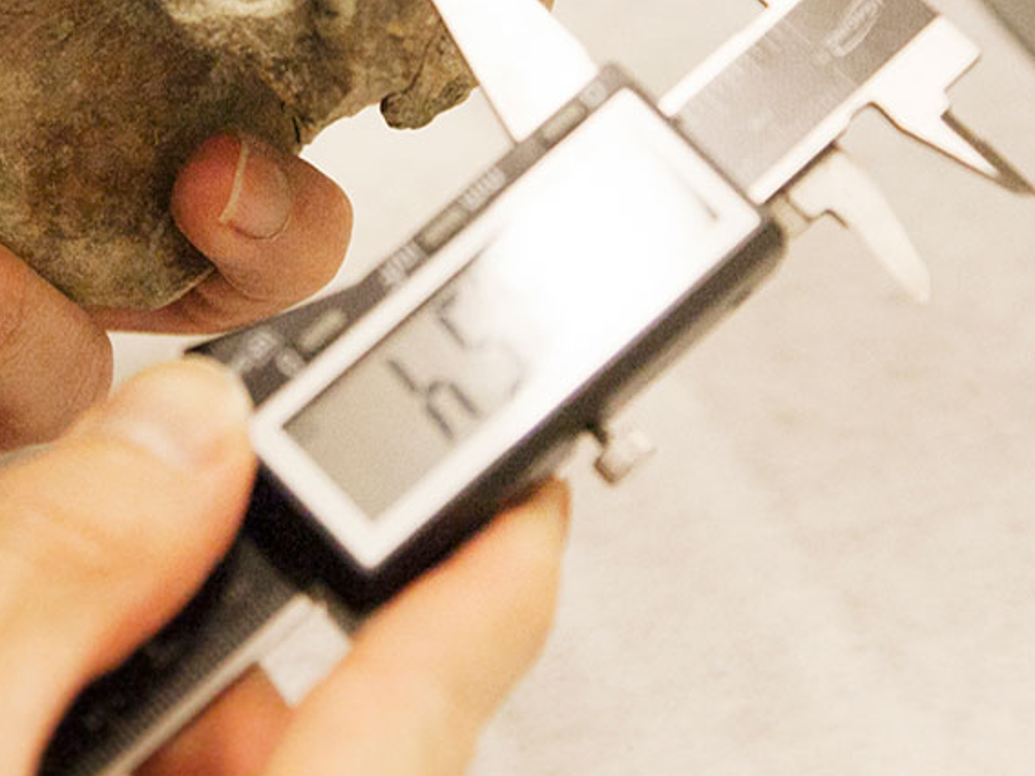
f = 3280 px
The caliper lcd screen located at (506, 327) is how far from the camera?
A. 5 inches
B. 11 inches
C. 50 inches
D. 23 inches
B.

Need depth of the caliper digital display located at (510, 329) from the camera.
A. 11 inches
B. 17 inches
A.

